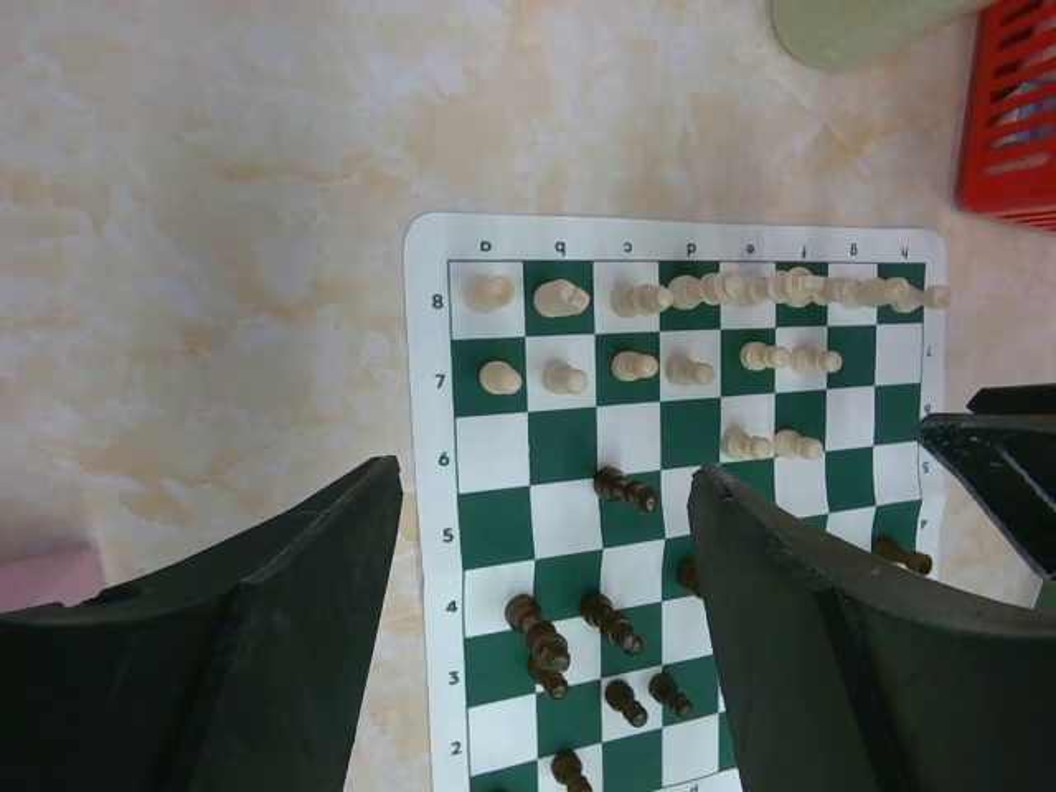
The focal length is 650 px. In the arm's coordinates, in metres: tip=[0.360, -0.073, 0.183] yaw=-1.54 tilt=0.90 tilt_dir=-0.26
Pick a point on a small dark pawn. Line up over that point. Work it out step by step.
Small dark pawn: at (621, 700)
Where the gripper would land: (425, 430)
Gap right in the picture: about 0.101 m
Gap up in the picture: about -0.145 m
Picture right, in the arm's axes = (cos(yaw), sin(yaw)) = (cos(-1.54), sin(-1.54)) = (0.031, -1.000)
Picture up, in the arm's axes = (-sin(yaw), cos(yaw)) = (1.000, 0.031)
Move = gap right * picture right + gap up * picture up = 0.101 * (0.031, -1.000) + (-0.145) * (1.000, 0.031) = (-0.142, -0.105) m
Goal = tip + move = (0.360, -0.073) + (-0.142, -0.105) = (0.218, -0.178) m
Distance to move = sqrt((-0.142)^2 + (-0.105)^2) = 0.177 m
Already lined up (within 0.02 m)? 0.177 >= 0.02, so no
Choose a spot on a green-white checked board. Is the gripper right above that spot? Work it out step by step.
Green-white checked board: at (515, 520)
Where the gripper would land: (425, 430)
Gap right in the picture: about 0.045 m
Gap up in the picture: about -0.046 m
Picture right, in the arm's axes = (cos(yaw), sin(yaw)) = (cos(-1.54), sin(-1.54)) = (0.031, -1.000)
Picture up, in the arm's axes = (-sin(yaw), cos(yaw)) = (1.000, 0.031)
Move = gap right * picture right + gap up * picture up = 0.045 * (0.031, -1.000) + (-0.046) * (1.000, 0.031) = (-0.045, -0.046) m
Goal = tip + move = (0.360, -0.073) + (-0.045, -0.046) = (0.315, -0.119) m
Distance to move = sqrt((-0.045)^2 + (-0.046)^2) = 0.064 m
Lined up (within 0.02 m)? 0.064 >= 0.02, so no
